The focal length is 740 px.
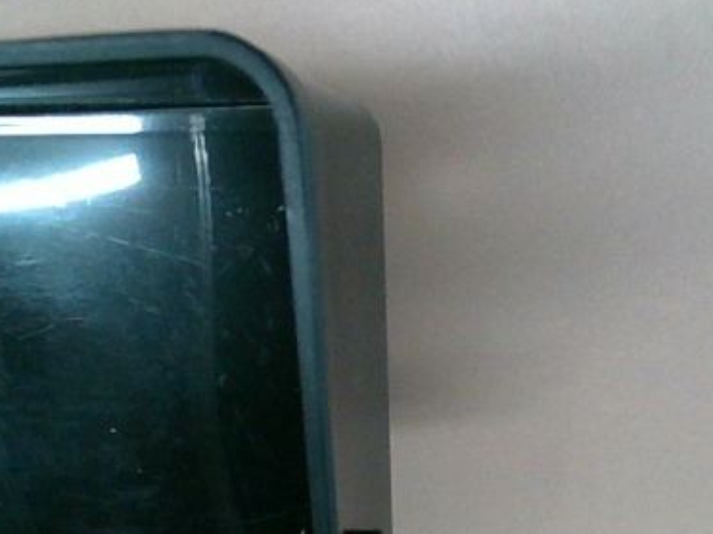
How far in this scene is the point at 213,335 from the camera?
24.2cm

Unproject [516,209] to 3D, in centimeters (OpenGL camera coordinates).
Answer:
(5.6, 2.0, -25.7)

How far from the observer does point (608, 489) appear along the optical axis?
0.940 ft

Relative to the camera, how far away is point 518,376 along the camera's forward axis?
0.905 feet

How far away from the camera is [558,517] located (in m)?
0.293

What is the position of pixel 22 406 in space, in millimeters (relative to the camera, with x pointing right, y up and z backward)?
(-117, -49, -263)

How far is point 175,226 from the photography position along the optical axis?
23.3cm

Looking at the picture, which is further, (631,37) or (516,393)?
(516,393)

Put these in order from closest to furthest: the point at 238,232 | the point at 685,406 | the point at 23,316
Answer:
the point at 238,232 → the point at 23,316 → the point at 685,406

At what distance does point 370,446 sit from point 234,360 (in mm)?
86

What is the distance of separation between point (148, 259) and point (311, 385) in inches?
4.98

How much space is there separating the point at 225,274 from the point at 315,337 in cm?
11.5

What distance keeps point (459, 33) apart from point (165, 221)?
0.363 ft

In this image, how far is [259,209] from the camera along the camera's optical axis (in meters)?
0.224

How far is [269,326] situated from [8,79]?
0.107m

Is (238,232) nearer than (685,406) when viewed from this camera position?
Yes

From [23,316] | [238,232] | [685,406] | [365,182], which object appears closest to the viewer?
[365,182]

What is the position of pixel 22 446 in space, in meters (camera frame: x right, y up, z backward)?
(-0.119, -0.065, -0.268)

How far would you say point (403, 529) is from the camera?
30.3 cm

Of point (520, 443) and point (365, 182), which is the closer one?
point (365, 182)

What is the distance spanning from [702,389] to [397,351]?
115 mm

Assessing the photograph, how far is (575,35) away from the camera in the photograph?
0.237 m

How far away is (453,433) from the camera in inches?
11.29
